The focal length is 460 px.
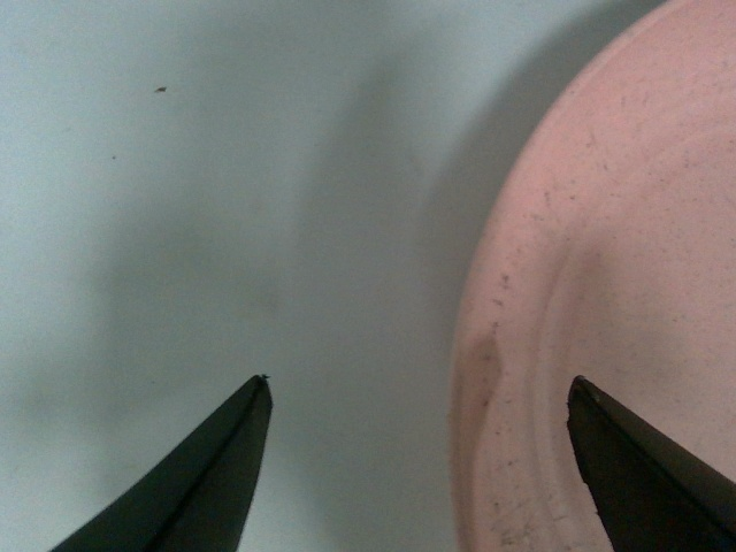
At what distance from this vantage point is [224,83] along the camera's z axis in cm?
11.7

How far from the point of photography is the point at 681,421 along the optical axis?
118 millimetres

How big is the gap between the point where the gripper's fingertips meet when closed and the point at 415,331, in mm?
18

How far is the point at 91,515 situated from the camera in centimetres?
10.5

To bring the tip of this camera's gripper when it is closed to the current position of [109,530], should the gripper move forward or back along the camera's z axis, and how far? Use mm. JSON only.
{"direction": "back", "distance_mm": 42}

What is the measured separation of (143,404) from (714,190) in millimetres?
158

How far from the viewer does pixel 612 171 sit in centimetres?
11.6

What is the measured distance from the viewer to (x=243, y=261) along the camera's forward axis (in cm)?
11.4

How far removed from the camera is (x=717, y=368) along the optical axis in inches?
4.70

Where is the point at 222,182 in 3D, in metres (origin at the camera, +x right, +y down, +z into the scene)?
(-0.036, -0.025, 0.115)

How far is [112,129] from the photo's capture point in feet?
0.372

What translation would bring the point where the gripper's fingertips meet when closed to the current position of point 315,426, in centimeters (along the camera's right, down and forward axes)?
(-2.2, 1.4, 1.1)

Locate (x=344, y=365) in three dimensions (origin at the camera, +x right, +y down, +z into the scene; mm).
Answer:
(-6, 21, 115)

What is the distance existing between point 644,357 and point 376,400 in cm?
7.0

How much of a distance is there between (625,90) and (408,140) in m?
0.054

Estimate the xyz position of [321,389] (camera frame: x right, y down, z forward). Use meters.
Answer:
(-0.011, 0.026, 0.114)

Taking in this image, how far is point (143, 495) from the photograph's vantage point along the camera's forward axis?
66 mm

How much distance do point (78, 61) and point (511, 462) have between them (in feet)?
0.471

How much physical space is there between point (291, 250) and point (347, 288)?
1.7cm

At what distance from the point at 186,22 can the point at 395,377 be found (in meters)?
0.106

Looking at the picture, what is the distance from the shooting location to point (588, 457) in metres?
0.091

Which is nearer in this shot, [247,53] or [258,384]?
[258,384]

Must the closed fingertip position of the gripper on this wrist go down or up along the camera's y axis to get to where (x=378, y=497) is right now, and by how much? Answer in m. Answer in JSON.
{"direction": "down", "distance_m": 0.031}

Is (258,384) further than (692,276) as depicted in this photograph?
No
